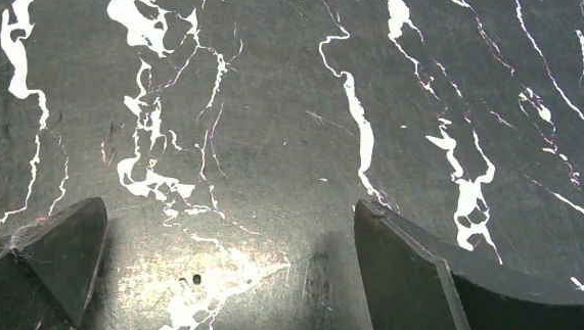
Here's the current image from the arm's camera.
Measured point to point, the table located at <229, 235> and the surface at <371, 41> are 11.7cm apart.
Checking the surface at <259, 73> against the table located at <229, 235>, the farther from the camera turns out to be the surface at <259, 73>.
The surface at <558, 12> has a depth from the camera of 24.9cm.
